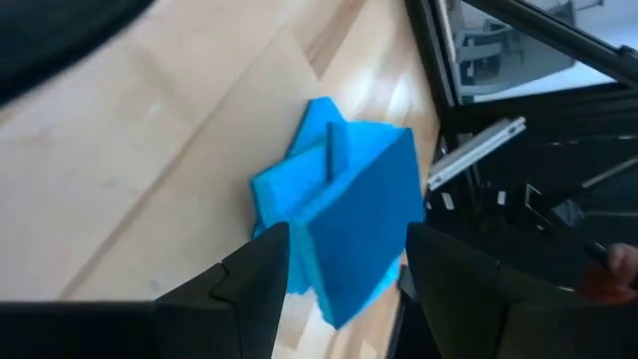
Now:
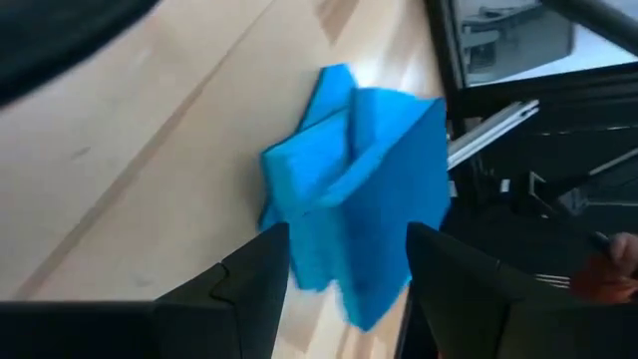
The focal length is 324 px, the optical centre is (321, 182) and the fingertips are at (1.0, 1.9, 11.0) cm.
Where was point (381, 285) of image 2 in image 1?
[353, 289]
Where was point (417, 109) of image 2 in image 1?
[387, 138]
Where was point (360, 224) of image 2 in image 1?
[333, 238]
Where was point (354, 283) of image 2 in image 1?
[327, 288]
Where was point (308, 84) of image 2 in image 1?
[296, 115]
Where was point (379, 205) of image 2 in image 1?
[350, 222]
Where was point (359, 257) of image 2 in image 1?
[331, 264]
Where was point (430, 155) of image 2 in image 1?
[401, 175]
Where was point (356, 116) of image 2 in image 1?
[333, 146]
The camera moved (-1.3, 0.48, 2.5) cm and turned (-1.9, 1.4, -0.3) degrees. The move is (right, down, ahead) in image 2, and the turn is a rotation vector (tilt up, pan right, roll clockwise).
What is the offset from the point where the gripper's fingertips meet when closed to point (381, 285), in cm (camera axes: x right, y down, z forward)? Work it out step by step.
Same point in image 1: (353, 289)
Lens distortion: small
Without the rotation = (353, 289) rotated by (1.9, -1.4, 0.3) degrees = (344, 277)
Shift in x = 344 - 381 = -37 px
Pixels from centre = 344 - 321 = 23 px
Depth = (focal length * move right - pixels from centre * move ahead) / shift = (324 * (-1.3) - 23 * 2.5) / (-37) = (-421.2 - 57.5) / (-37) = -478.7 / (-37) = 12.9 cm
Right of the camera = (x - centre x) * depth / focal length = (381 - 321) * 12.9 / 324 = 2.4 cm
Down from the camera = (y - centre y) * depth / focal length = (285 - 182) * 12.9 / 324 = 4.1 cm
Offset = (right, down, depth) - fingertips = (2.4, 4.1, 12.9) - (1.0, 1.9, 11.0) = (1.4, 2.2, 1.9) cm
If I closed now, would that point be between the fingertips? no
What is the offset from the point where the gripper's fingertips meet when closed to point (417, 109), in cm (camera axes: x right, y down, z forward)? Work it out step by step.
Same point in image 1: (387, 138)
Lens distortion: small
Without the rotation = (387, 138) rotated by (1.9, -1.4, 0.3) degrees = (379, 128)
Shift in x = 379 - 417 = -38 px
Pixels from centre = 379 - 321 = 58 px
Depth = (focal length * move right - pixels from centre * move ahead) / shift = (324 * (-1.3) - 58 * 2.5) / (-38) = (-421.2 - 145) / (-38) = -566.2 / (-38) = 14.9 cm
Right of the camera = (x - centre x) * depth / focal length = (417 - 321) * 14.9 / 324 = 4.4 cm
Down from the camera = (y - centre y) * depth / focal length = (109 - 182) * 14.9 / 324 = -3.4 cm
Offset = (right, down, depth) - fingertips = (4.4, -3.4, 14.9) - (1.0, 1.9, 11.0) = (3.4, -5.3, 3.9) cm
If I closed now, would that point be between the fingertips? no
